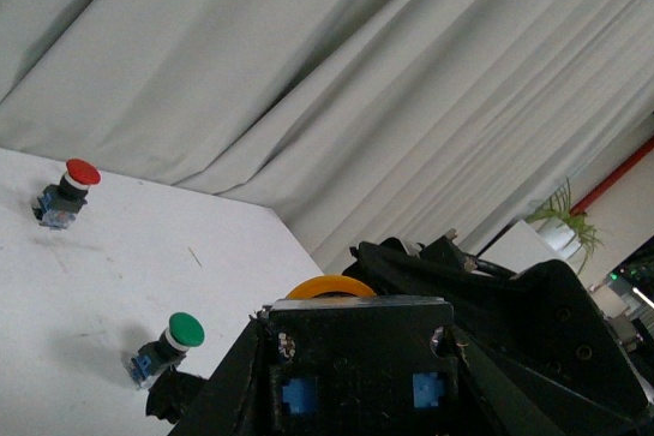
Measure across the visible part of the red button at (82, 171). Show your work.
Actual size: about 3.6 cm
Endpoints: (70, 160), (95, 184)
Size in the image = sqrt((95 - 70)^2 + (184 - 160)^2) = 35 px
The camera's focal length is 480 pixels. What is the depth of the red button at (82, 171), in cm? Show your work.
Distance from the camera = focal length * actual size / size in the image = 480 * 3.6 / 35 = 49.4 cm
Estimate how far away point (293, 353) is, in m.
0.083
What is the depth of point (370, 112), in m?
0.992
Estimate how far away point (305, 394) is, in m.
0.081
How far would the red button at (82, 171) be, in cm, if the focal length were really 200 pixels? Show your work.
Distance from the camera = focal length * actual size / size in the image = 200 * 3.6 / 35 = 20.6 cm
